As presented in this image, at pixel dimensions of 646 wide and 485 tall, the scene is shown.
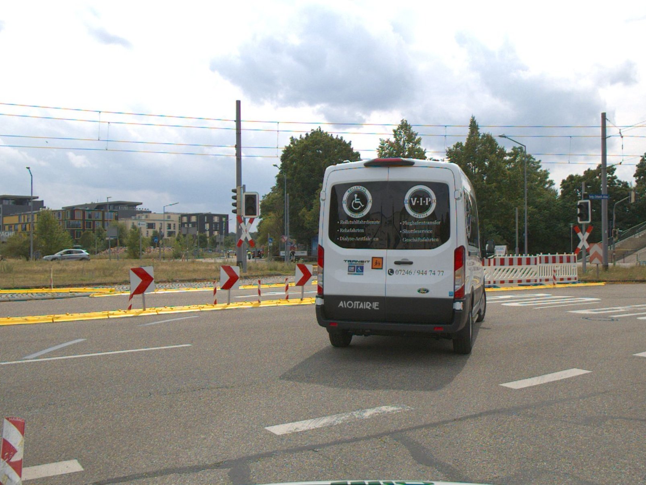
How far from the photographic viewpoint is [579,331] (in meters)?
10.9

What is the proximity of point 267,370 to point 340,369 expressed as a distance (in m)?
0.88

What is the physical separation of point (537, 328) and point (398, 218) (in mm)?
4410

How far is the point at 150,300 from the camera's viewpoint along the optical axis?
1574cm

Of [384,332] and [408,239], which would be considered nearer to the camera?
[408,239]

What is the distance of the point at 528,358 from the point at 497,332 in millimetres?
2283

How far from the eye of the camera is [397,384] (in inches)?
277

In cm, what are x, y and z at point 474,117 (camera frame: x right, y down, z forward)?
(1367, -1072, 5825)

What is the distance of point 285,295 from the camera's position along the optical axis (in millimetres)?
17511

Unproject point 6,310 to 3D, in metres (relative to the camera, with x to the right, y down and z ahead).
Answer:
(-6.57, 1.34, 13.81)

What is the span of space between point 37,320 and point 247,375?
6192mm

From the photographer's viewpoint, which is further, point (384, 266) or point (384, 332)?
point (384, 332)

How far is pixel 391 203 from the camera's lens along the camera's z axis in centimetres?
814

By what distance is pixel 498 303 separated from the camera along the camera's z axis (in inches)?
624

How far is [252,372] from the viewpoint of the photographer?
296 inches

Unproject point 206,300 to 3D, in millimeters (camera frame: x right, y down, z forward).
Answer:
(-2855, 1340, 16091)

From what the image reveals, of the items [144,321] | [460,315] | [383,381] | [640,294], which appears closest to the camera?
[383,381]

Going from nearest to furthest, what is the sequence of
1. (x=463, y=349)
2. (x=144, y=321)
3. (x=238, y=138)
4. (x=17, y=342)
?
(x=463, y=349)
(x=17, y=342)
(x=144, y=321)
(x=238, y=138)

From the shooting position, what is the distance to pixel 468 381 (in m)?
7.12

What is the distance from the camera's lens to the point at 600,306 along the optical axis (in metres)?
15.5

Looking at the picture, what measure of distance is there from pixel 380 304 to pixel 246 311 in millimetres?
5930

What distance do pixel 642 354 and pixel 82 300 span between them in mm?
12598

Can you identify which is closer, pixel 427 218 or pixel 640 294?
pixel 427 218
